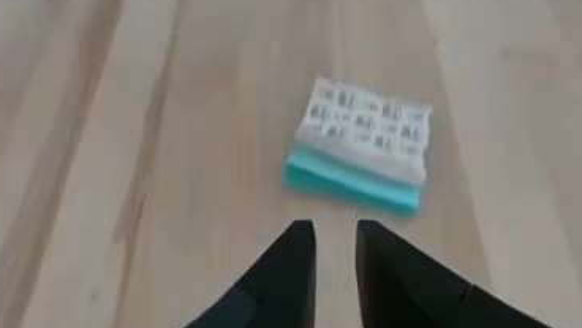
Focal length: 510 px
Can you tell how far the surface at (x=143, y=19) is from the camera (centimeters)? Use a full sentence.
Seen from the camera, the surface at (x=143, y=19) lies at a depth of 38 centimeters.

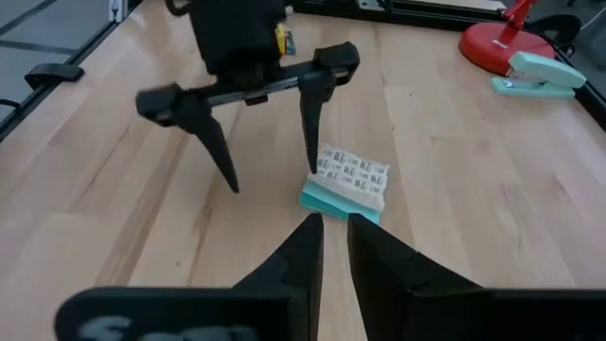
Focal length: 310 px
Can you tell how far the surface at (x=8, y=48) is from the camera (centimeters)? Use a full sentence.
Seen from the camera, the surface at (x=8, y=48) lies at a depth of 182 centimeters.

